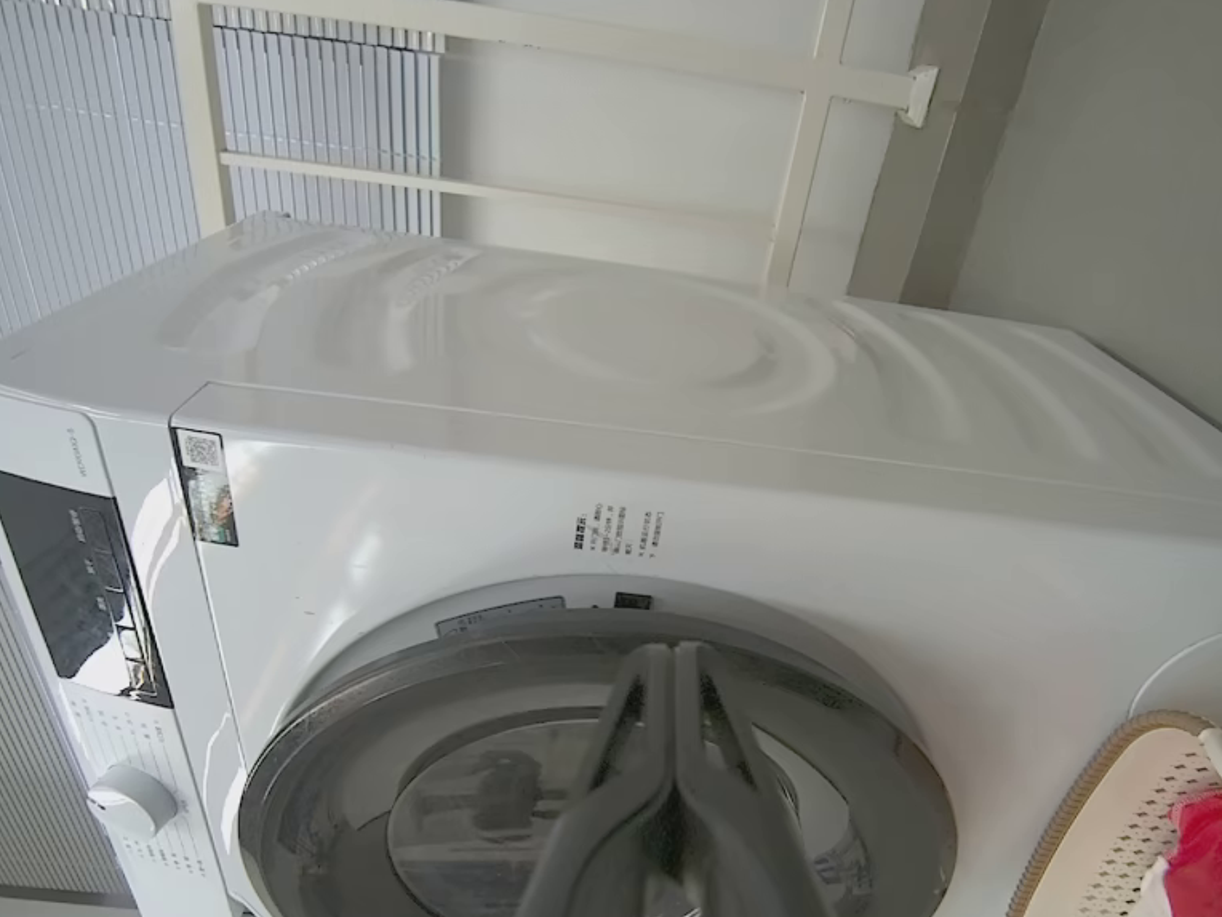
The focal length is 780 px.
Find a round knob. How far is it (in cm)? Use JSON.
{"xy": [131, 800], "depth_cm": 54.7}
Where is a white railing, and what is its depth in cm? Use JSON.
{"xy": [810, 88], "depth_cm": 105.4}
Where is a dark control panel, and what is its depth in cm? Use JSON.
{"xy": [83, 581], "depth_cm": 46.2}
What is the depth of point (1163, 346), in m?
0.679
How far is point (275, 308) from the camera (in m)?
0.538
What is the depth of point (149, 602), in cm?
46.2
